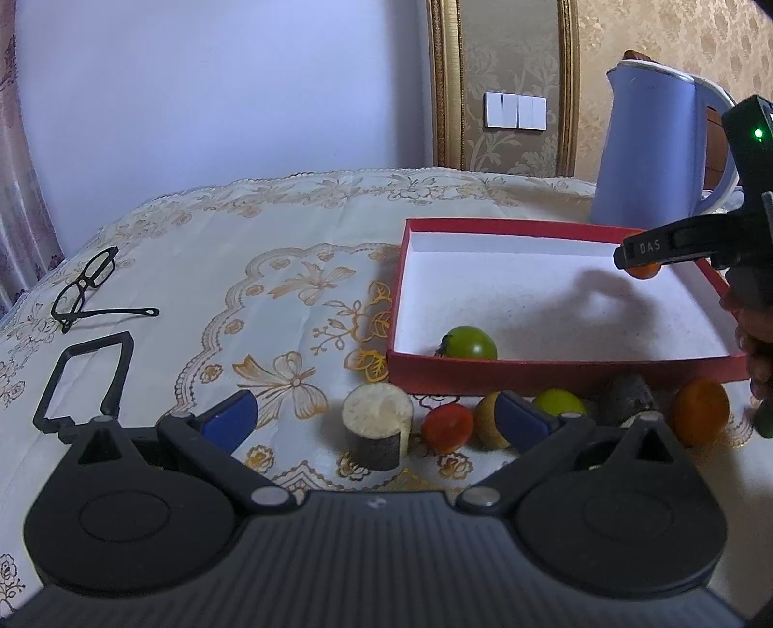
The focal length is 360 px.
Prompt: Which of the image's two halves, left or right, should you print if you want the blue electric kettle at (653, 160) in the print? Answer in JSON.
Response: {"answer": "right"}

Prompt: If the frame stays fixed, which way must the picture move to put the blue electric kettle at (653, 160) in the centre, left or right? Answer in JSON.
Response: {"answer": "left"}

